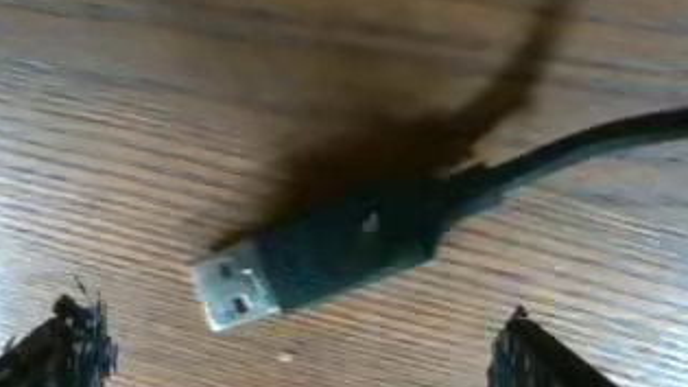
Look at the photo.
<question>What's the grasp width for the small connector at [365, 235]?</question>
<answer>1.3 centimeters.</answer>
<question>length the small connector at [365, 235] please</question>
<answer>4.6 centimeters.</answer>
